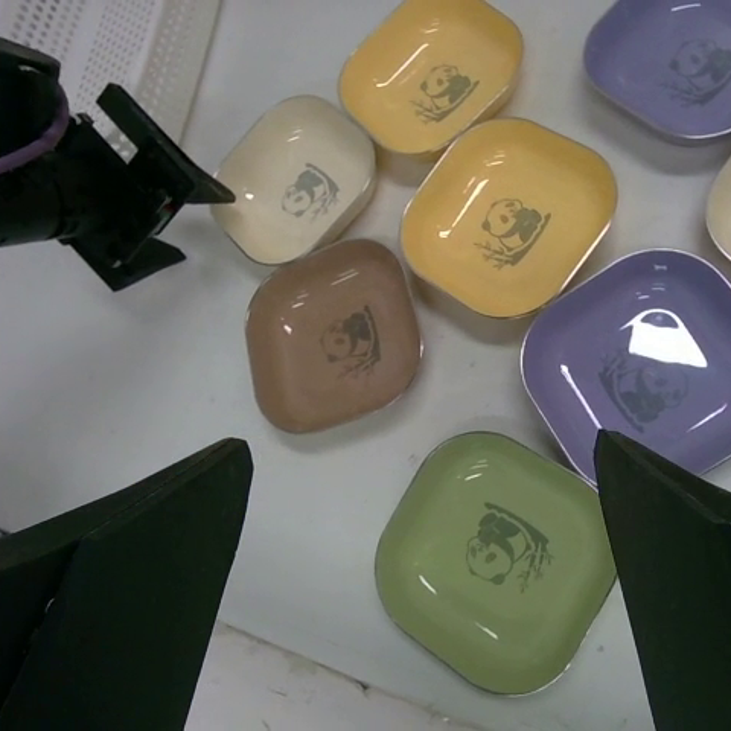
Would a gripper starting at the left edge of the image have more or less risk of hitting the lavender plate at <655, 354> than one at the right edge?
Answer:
less
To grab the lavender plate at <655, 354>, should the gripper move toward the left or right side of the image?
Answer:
right
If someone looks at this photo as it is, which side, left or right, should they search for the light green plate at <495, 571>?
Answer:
right
